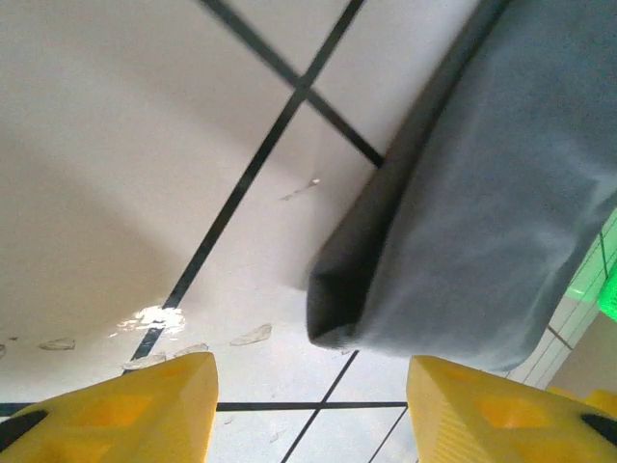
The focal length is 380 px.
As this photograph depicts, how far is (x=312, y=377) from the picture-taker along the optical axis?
0.528ft

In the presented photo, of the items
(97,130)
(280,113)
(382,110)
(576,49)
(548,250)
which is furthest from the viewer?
(548,250)

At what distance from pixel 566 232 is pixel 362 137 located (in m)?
0.135

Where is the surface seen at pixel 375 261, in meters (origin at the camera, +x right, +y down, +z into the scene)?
(0.025, 0.010, 0.139)

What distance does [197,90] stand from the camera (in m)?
0.081

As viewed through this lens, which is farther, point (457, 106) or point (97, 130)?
point (457, 106)

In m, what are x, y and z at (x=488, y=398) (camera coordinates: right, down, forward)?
(0.034, 0.031, 0.071)

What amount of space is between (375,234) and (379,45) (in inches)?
2.34

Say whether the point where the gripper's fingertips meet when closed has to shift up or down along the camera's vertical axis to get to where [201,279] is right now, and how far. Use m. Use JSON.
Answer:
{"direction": "up", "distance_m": 0.022}

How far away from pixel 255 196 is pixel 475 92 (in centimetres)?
7.8

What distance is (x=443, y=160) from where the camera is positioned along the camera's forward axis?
0.401ft

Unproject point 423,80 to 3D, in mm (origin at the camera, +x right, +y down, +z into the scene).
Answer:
(38, -49, 122)

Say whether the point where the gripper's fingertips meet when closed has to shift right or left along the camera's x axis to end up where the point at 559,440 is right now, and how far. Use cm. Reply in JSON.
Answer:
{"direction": "right", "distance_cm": 3.8}

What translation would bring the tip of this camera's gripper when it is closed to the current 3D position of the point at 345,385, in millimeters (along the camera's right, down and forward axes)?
(17, 38, 88)

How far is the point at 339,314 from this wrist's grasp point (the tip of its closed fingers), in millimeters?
39

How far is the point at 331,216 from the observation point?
0.406 feet

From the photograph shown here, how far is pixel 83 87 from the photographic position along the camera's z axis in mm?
69

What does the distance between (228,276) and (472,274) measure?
102 millimetres

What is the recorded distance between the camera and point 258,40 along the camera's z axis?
84 millimetres

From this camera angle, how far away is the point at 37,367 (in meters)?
0.087

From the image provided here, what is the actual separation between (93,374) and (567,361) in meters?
0.776

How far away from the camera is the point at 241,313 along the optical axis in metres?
0.119

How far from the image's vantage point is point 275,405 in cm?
15.3

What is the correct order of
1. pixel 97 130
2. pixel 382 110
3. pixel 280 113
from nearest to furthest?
pixel 97 130, pixel 280 113, pixel 382 110

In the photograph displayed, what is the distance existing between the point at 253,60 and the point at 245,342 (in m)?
0.086

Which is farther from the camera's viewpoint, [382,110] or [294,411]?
[294,411]

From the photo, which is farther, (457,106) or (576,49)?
(576,49)
